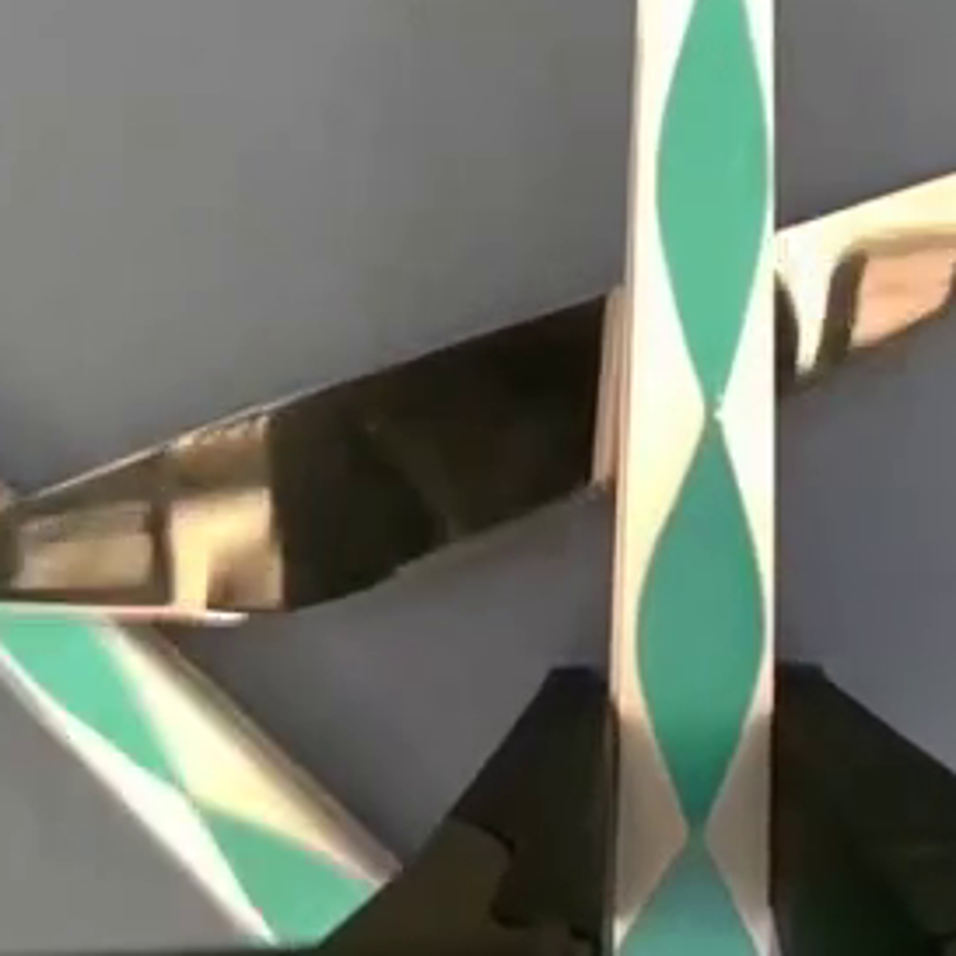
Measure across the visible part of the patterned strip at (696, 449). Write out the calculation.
True size ≈ 1.1 cm
Opposite edges: (625, 449), (768, 449)
Size in pixels = 768 − 625 = 143 px
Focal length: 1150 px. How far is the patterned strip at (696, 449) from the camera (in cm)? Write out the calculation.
Depth = focal length × true size ÷ size in pixels = 1150 × 1.1 ÷ 143 = 8.8 cm
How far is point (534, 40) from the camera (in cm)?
9.7
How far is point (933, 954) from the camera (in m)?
0.062
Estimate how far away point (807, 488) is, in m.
0.108
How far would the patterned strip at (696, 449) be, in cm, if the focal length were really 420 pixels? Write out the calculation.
Depth = focal length × true size ÷ size in pixels = 420 × 1.1 ÷ 143 = 3.2 cm
